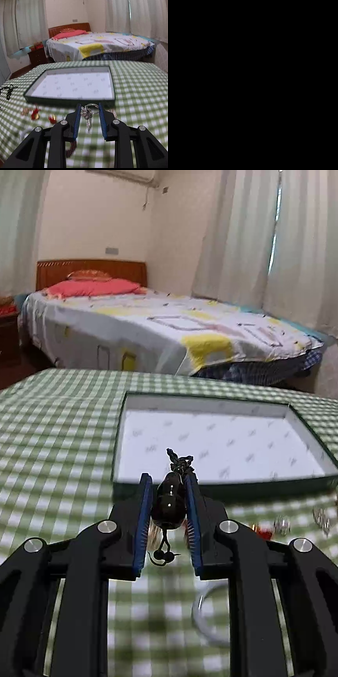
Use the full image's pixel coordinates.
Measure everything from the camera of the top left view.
distance from camera to the tray seen at column 68, row 101 (centimeters) = 23.7
distance from camera to pixel column 56, row 129 (centimeters) = 6.7
distance from camera to the checked table seen at column 152, row 97 (centimeters) = 22.3
